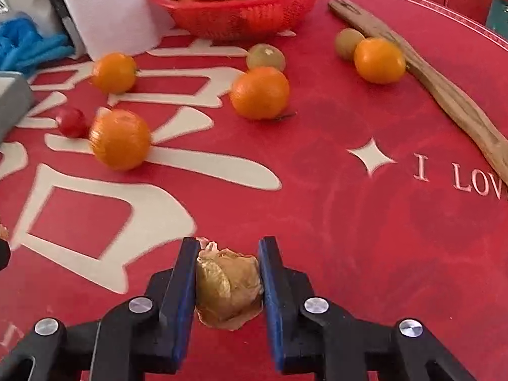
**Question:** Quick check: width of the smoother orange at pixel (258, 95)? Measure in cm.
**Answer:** ~3.5 centimeters

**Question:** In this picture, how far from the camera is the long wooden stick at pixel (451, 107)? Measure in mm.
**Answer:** ~172 millimeters

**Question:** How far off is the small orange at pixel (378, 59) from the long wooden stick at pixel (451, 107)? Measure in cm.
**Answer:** ~6.2 centimeters

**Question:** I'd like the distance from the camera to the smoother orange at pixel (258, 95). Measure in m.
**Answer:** ~0.174 meters

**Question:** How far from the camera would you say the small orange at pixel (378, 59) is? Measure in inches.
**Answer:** ~7.3 inches

